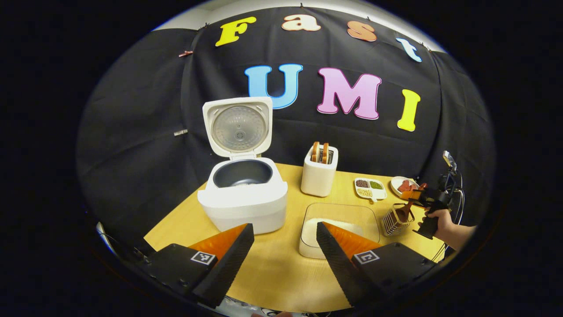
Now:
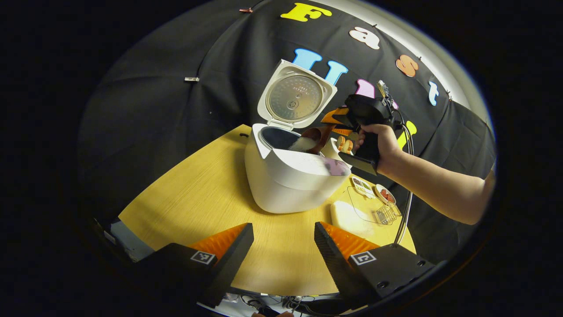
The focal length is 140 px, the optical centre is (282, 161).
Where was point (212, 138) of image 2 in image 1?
hidden
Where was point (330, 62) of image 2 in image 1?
[281, 67]
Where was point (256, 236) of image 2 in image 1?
hidden
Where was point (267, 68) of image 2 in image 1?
hidden
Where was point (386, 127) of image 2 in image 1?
moved
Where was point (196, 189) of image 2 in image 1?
[188, 221]
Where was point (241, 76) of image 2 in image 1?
hidden
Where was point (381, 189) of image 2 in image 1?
[402, 181]
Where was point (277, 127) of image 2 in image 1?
[238, 159]
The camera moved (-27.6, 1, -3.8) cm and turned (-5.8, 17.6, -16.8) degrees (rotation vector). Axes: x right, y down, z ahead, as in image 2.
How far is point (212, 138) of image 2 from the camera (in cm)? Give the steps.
Same point in image 1: hidden, so can't triangulate
Depth ≈ 82.4 cm
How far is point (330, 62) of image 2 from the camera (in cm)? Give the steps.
Same point in image 1: (281, 67)
Lens distortion: too large to triangulate
Depth ≈ 56.8 cm
